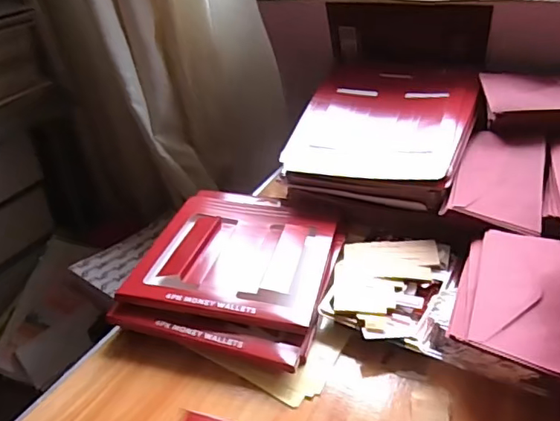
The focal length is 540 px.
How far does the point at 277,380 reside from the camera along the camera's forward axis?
1.623ft

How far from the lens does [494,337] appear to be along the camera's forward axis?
1.383ft

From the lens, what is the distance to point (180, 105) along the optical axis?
1.024m

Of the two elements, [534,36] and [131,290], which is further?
[534,36]

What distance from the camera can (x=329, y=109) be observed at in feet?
2.452

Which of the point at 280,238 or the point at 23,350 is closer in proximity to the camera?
the point at 280,238

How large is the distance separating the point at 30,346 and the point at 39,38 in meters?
0.632

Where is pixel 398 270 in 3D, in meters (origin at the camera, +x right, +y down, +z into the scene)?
(0.125, 0.063, 0.569)

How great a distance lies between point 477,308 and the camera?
45.3 centimetres

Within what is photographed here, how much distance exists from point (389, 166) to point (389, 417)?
298 millimetres

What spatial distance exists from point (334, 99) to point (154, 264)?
0.350 m

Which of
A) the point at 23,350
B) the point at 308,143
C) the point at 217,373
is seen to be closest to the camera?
the point at 217,373

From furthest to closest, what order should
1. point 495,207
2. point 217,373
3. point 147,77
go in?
point 147,77, point 495,207, point 217,373

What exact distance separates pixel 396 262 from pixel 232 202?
0.246 m

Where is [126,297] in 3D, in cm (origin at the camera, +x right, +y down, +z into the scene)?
(-15.2, 8.7, 53.8)

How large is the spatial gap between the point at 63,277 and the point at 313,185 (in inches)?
29.58

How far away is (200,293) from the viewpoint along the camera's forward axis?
53.7 cm

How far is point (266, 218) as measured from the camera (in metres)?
0.676

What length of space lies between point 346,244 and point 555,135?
30.2 cm

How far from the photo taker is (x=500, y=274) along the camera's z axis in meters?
0.491

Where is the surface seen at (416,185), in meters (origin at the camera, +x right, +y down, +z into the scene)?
(0.159, -0.029, 0.626)

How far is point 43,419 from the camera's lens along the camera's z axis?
0.475 metres

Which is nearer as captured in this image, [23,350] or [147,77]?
[147,77]
